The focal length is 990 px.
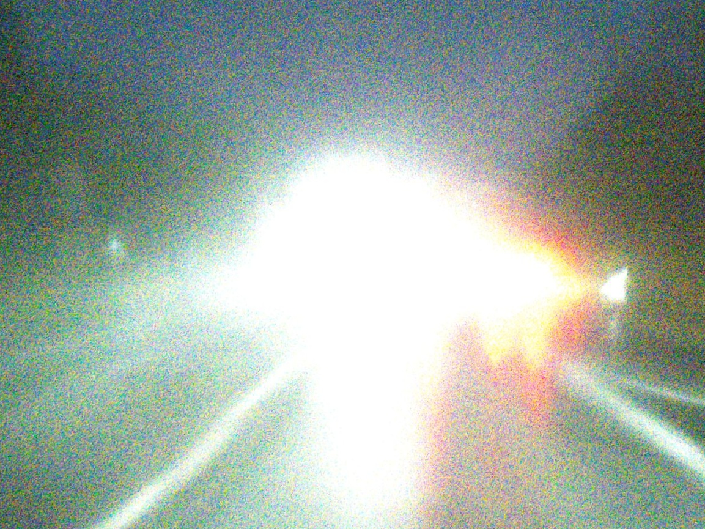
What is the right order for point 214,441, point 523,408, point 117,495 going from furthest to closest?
point 523,408 → point 214,441 → point 117,495

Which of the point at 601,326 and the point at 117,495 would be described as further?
the point at 601,326

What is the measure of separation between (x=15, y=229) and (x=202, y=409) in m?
43.6

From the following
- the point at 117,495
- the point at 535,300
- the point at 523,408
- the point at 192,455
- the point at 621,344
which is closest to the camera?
the point at 117,495

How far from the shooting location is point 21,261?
48.7m

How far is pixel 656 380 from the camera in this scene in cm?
1151

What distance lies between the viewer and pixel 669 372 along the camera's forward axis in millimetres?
11771

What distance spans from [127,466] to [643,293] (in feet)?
90.5

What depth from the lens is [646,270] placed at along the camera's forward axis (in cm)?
3201

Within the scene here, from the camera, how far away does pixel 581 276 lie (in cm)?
3235

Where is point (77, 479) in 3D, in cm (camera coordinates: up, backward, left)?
(-128, -641, 170)

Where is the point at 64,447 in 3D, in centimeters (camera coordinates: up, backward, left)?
(-131, -771, 215)

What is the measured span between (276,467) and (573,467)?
197 cm

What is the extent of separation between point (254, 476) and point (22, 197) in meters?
46.8

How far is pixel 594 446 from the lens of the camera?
7349 millimetres

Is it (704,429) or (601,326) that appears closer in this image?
(704,429)

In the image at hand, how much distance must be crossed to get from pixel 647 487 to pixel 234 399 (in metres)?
4.54

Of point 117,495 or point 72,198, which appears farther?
point 72,198

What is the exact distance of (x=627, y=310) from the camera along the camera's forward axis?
3196 cm

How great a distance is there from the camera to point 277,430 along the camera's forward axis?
7989 millimetres

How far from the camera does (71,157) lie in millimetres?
33337

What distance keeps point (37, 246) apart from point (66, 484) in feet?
148

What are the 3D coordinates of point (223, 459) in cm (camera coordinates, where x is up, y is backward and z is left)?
(-129, -700, 89)
